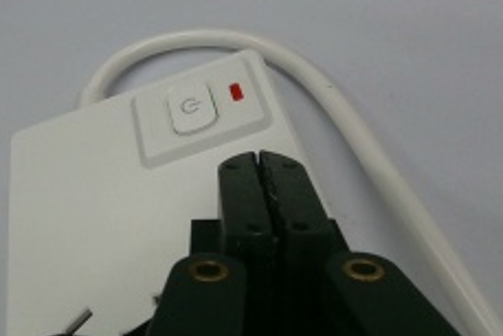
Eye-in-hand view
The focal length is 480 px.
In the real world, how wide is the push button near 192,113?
0.012 m

